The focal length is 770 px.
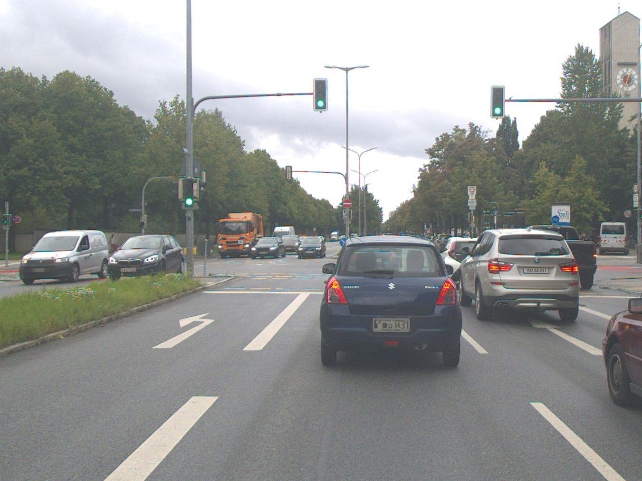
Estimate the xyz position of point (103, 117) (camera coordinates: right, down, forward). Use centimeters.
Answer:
(-1848, -1007, 6705)

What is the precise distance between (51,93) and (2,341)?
60216mm

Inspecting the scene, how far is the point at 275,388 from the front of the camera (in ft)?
25.8

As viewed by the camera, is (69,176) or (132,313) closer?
(132,313)

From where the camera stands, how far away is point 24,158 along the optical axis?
6032 cm

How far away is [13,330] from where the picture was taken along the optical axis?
34.0ft

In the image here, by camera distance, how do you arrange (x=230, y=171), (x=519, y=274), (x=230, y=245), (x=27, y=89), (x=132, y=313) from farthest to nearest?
1. (x=230, y=171)
2. (x=27, y=89)
3. (x=230, y=245)
4. (x=132, y=313)
5. (x=519, y=274)

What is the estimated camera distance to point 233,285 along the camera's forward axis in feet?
75.8

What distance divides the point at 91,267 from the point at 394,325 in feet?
73.9

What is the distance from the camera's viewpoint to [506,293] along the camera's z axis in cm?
1317

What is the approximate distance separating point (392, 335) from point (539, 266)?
573 centimetres

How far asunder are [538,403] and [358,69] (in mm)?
47994

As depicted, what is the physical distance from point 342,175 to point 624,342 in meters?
46.6

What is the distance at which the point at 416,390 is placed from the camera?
8.06m

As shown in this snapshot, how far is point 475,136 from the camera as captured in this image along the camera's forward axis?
248ft

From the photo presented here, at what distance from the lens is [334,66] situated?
53320 mm

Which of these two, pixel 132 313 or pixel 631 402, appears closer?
pixel 631 402

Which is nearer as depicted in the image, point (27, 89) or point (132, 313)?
point (132, 313)

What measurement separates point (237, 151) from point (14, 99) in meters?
19.9

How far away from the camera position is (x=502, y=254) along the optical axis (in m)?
13.4

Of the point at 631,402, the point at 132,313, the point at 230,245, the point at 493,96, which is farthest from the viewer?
the point at 230,245

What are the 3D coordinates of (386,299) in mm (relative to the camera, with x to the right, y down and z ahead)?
(727, 620, 8475)

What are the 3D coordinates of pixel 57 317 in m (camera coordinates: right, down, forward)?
(-3.86, 1.08, 11.63)
